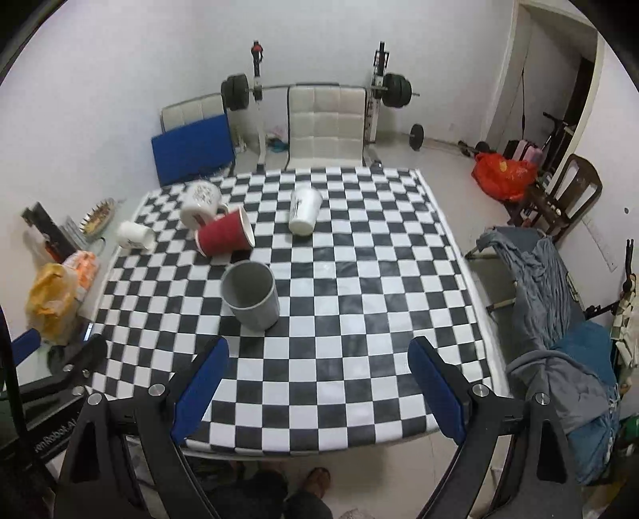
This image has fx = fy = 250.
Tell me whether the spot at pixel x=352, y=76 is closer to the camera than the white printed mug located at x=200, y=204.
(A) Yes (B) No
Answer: B
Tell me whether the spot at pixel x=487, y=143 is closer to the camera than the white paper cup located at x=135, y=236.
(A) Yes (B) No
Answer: B
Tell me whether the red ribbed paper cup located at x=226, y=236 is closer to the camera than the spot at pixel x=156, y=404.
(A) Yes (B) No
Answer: B
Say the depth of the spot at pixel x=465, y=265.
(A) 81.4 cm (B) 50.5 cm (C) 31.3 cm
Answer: B
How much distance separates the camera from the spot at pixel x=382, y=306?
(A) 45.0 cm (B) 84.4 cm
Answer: A
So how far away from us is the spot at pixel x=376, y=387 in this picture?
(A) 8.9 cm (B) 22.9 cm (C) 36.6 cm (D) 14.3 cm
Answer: C
